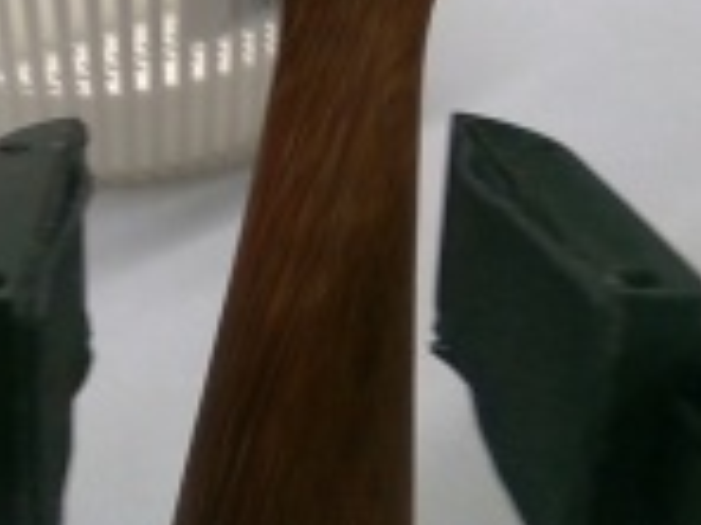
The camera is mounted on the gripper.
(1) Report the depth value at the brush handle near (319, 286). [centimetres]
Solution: Approx. 9.3 cm
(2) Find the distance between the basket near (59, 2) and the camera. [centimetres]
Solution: Approx. 24.6 cm
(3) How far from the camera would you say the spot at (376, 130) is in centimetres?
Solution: Approx. 9.4 cm
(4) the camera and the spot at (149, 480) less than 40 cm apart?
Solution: Yes
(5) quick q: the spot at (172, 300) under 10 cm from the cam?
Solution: No
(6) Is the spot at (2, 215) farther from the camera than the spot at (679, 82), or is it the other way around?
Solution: The spot at (679, 82)
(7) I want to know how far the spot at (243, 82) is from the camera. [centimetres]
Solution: Approx. 28.6 cm
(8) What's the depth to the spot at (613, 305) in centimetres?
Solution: Approx. 7.8 cm
